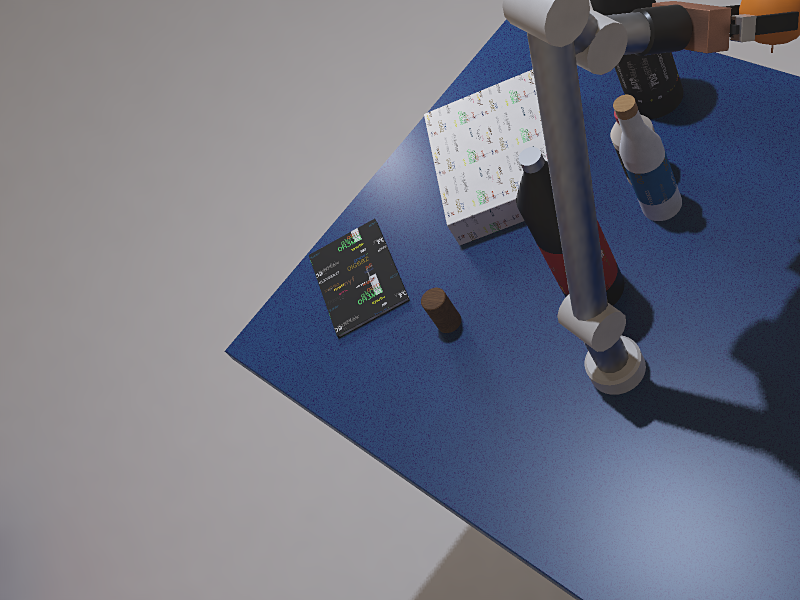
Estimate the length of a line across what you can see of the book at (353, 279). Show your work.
Actual size ≈ 13.0 cm
Endpoints: (322, 293), (394, 263)
Size in pixels = √((394 − 322)² + (293 − 263)²) = 78 px
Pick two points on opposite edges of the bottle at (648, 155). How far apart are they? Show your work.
Actual size ≈ 5.9 cm
Endpoints: (624, 165), (664, 150)
Size in pixels = √((664 − 624)² + (165 − 150)²) = 43 px
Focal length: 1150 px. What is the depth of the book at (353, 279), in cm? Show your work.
Distance from the camera = focal length × actual size ÷ size in pixels = 1150 × 13.0 ÷ 78 = 191.7 cm
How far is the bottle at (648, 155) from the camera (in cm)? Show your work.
Distance from the camera = focal length × actual size ÷ size in pixels = 1150 × 5.9 ÷ 43 = 157.8 cm
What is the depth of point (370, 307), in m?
1.834
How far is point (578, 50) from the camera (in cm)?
124.5
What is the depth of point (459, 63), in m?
3.459
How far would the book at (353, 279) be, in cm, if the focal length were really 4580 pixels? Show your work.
Distance from the camera = focal length × actual size ÷ size in pixels = 4580 × 13.0 ÷ 78 = 763.3 cm
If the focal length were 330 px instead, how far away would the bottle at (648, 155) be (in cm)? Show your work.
Distance from the camera = focal length × actual size ÷ size in pixels = 330 × 5.9 ÷ 43 = 45.3 cm
